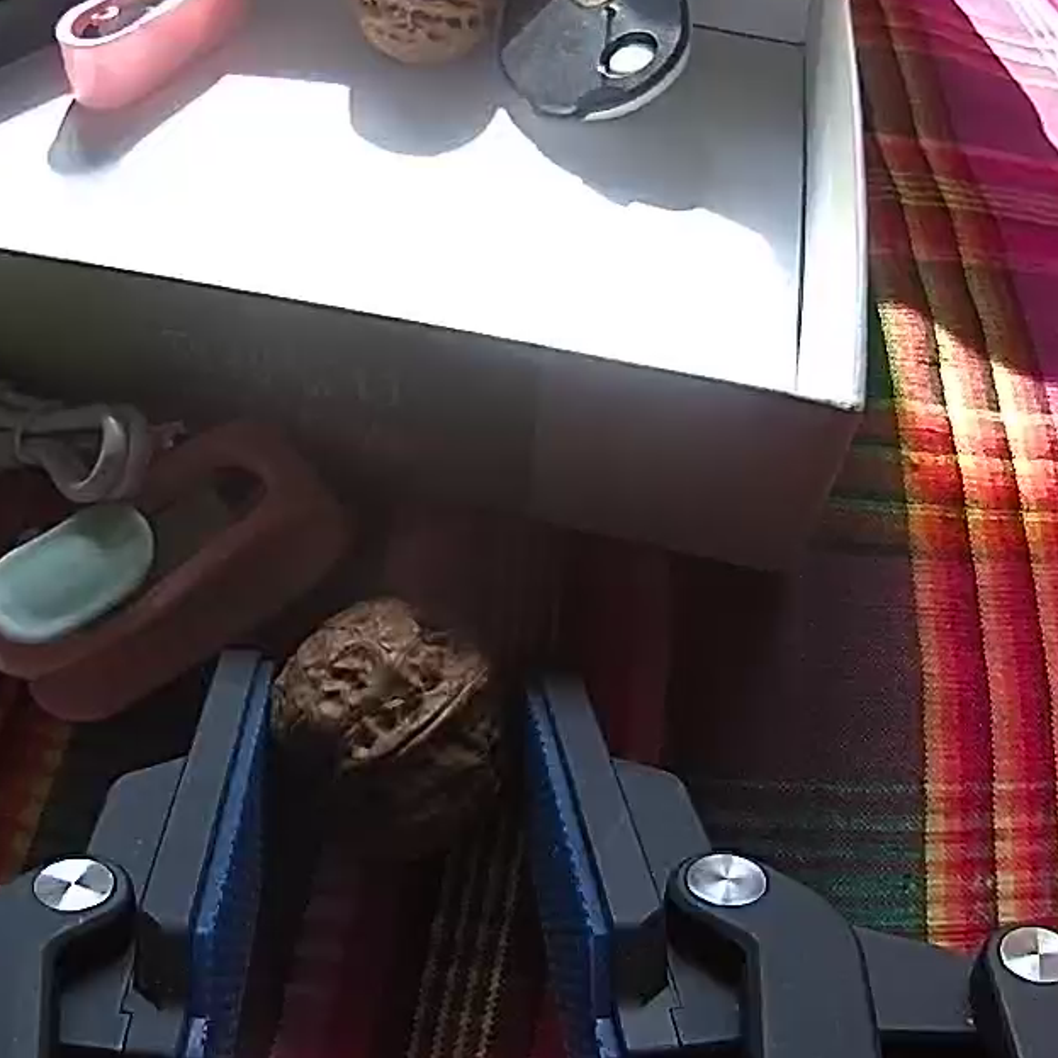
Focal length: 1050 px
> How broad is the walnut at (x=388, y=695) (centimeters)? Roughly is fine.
Roughly 2 centimeters.
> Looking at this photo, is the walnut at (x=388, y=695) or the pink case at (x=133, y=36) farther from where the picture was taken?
The pink case is further away.
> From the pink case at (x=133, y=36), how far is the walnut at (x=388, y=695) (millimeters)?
About 161 millimeters apart.
